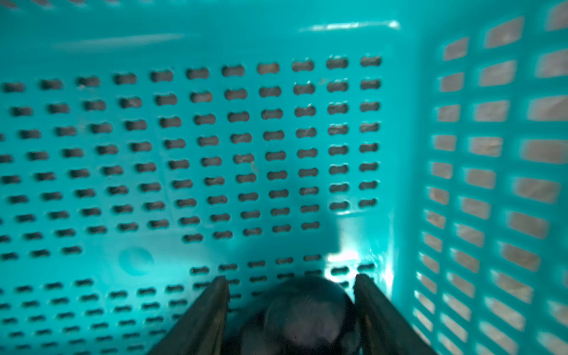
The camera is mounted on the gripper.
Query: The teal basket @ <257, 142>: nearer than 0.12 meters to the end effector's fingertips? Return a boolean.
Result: true
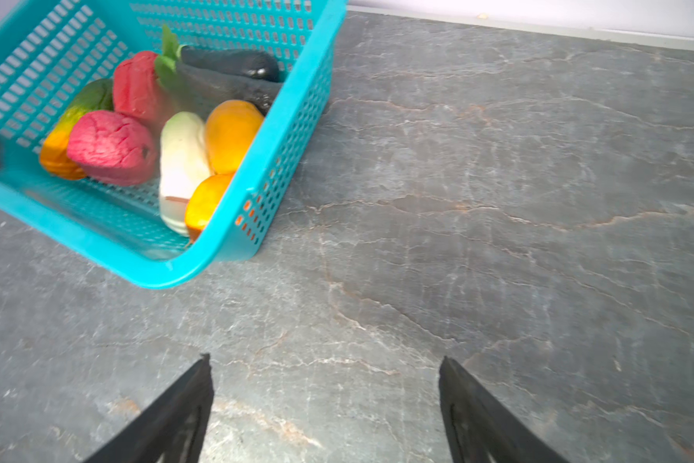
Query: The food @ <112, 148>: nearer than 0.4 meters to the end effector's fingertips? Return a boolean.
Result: true
